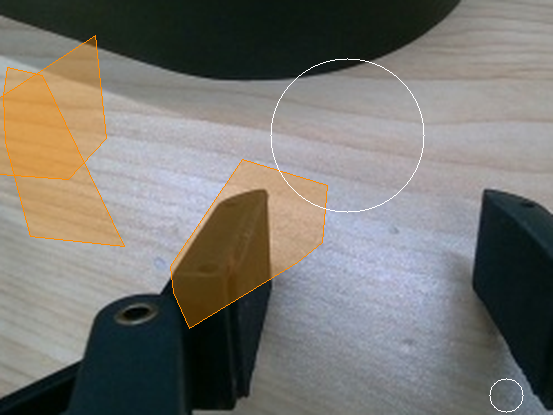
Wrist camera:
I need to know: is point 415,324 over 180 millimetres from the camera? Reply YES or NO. NO.
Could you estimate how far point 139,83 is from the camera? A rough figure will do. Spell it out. One hundred forty-seven millimetres.
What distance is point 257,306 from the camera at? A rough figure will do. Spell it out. Eighty-six millimetres.
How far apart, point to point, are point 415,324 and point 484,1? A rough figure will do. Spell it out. One hundred twelve millimetres.
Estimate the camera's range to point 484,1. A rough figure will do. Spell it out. One hundred fifty-one millimetres.
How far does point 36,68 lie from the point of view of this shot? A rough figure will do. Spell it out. One hundred fifty-four millimetres.
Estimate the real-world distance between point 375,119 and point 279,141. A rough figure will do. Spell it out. Twenty-seven millimetres.
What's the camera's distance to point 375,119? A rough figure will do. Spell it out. One hundred thirty-one millimetres.
